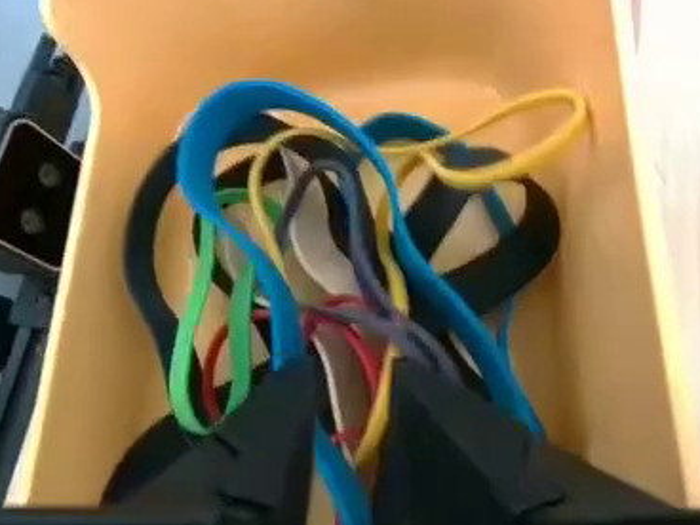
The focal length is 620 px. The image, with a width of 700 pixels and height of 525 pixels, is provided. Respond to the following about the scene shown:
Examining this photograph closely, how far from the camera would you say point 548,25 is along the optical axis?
0.537ft

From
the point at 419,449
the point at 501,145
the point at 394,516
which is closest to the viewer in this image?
the point at 419,449

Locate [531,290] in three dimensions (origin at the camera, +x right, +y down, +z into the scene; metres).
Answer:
(0.049, 0.008, 0.175)

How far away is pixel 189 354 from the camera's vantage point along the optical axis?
0.517 ft

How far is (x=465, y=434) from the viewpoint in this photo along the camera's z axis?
0.248 feet

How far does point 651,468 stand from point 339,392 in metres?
0.065

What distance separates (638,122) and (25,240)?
178 millimetres

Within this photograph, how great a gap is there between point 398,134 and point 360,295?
65 millimetres

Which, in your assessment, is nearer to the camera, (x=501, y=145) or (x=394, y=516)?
(x=394, y=516)

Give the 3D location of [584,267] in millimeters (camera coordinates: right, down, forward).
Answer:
(52, 1, 144)

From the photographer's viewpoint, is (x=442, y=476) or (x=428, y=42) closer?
(x=442, y=476)

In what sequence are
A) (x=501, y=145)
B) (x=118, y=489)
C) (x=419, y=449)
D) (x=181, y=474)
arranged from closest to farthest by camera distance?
(x=181, y=474), (x=419, y=449), (x=118, y=489), (x=501, y=145)

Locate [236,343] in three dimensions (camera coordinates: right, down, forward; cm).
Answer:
(-2.9, 2.1, 15.4)

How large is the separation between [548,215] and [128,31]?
13.1 cm

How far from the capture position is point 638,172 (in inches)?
4.18

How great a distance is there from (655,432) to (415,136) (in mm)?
117

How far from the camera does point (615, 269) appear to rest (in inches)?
4.67

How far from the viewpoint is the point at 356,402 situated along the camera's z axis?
14.2 centimetres

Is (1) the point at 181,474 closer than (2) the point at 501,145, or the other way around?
(1) the point at 181,474

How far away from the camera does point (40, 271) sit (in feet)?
0.674

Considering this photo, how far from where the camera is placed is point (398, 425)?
0.098 meters

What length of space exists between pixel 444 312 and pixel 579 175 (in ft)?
0.144

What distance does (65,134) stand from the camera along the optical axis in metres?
0.210
